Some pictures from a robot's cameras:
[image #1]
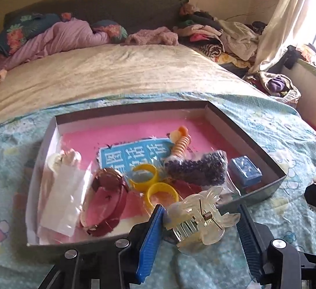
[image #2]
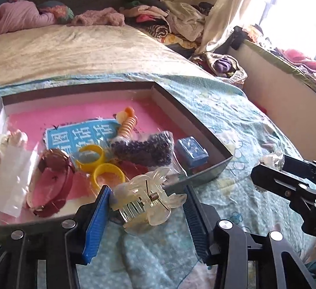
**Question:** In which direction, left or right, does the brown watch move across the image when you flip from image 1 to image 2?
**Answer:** left

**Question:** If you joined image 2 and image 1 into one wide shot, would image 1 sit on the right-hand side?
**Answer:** no

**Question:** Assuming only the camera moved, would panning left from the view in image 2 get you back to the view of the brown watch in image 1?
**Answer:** yes

